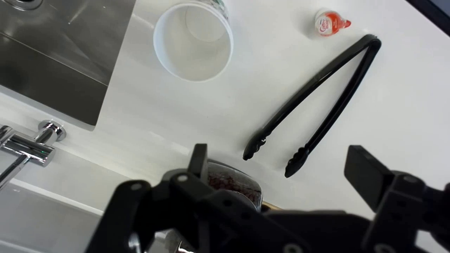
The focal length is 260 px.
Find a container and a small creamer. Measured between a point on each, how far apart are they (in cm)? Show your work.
Container: at (232, 179), depth ~ 50.2 cm
Small creamer: at (328, 24), depth ~ 34.9 cm
Gap in the image plane ~ 27.3 cm
Depth gap = 50.2 - 34.9 = 15.3 cm
Total distance = sqrt(gap in the image plane**2 + depth gap**2) = sqrt(27.3**2 + 15.3**2) = 31.3 cm
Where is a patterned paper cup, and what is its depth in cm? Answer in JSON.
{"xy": [193, 42], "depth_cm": 37.1}
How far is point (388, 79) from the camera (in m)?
0.416
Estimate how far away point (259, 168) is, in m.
0.574
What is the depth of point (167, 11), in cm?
26.3
